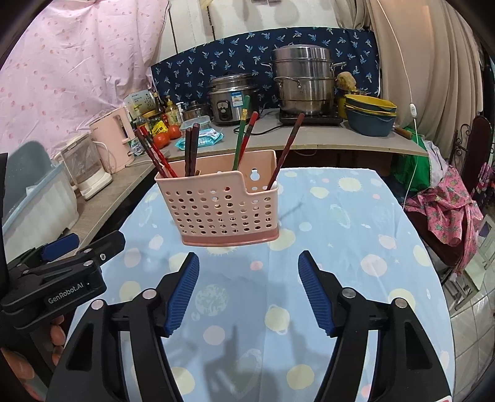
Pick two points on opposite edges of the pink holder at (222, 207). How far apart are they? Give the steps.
Physical span ≈ 15.8 cm
Edge pixels: (214, 155), (223, 246)
Apparent span = √((223 − 214)² + (246 − 155)²) = 91 px
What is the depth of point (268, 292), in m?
0.25
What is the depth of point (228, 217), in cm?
30.0
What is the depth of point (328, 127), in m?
0.72
